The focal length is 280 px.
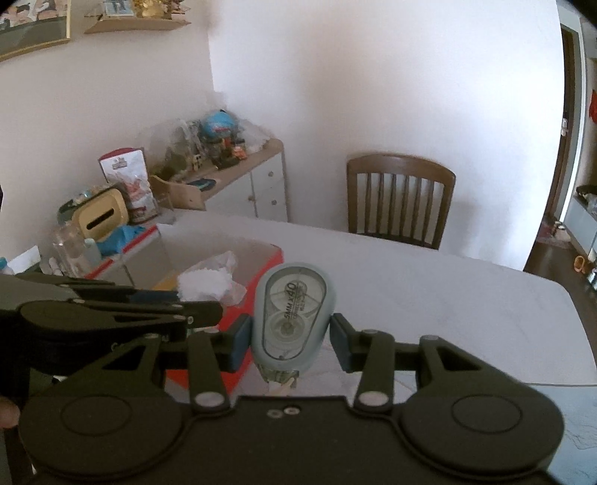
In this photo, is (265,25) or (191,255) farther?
(265,25)

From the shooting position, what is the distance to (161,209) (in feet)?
2.27

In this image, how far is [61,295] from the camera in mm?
116

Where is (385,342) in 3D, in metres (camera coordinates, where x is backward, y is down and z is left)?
(-0.088, 0.030, -0.031)

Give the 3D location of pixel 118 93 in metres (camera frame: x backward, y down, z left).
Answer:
(-0.707, -0.565, 0.613)

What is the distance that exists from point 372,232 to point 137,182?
3.158 ft

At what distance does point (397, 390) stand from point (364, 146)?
3.346 ft

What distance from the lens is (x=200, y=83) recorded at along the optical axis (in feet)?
3.47

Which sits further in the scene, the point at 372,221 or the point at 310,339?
the point at 372,221

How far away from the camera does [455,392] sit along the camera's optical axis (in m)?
0.05

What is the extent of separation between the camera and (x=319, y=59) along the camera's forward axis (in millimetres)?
929

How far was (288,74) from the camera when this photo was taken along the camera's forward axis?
3.319 ft

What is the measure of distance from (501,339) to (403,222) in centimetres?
86.1

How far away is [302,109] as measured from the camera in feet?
3.58

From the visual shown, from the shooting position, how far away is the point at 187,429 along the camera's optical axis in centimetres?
4.5

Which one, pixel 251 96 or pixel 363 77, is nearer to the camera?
pixel 363 77

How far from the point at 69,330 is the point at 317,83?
1194mm

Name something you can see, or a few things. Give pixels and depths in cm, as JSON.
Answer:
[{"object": "grey correction tape dispenser", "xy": [293, 317], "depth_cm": 13.8}]
